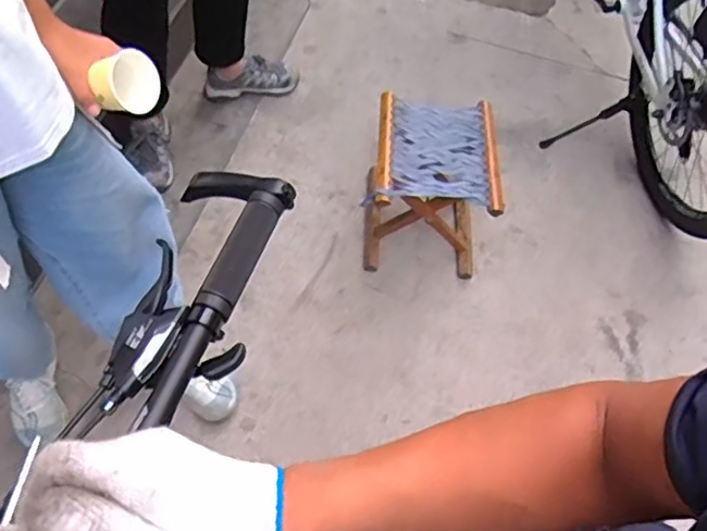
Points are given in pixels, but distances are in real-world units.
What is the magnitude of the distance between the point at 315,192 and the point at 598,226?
733 mm

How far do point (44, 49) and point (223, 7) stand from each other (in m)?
0.946

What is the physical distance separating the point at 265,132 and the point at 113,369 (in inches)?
53.29

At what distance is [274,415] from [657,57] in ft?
4.323

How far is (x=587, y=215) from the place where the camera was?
172.2 cm

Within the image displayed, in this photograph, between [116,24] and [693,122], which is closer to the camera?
[116,24]

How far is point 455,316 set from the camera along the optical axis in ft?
5.120

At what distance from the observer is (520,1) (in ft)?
7.234

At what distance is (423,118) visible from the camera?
1497 mm

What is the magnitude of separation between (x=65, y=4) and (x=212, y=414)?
115.6 centimetres

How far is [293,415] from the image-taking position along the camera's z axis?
139.4 cm

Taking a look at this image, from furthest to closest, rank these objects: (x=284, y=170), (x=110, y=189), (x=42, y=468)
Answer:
(x=284, y=170) > (x=110, y=189) > (x=42, y=468)

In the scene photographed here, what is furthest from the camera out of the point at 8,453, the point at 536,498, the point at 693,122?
the point at 693,122

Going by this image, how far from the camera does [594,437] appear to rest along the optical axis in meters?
0.406

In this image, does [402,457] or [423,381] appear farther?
[423,381]

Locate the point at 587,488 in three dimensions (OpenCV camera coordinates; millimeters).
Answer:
(144, 137, 408)

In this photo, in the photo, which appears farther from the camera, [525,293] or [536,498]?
[525,293]

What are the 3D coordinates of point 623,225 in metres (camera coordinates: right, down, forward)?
(0.699, -0.103, 1.718)

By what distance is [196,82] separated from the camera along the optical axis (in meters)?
1.823

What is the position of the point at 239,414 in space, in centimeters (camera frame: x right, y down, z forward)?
(-23.7, 30.9, 138.3)

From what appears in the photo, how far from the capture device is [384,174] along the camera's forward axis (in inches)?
55.23

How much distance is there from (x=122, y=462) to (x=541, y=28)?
210.7 centimetres

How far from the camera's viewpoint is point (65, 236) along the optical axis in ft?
3.003
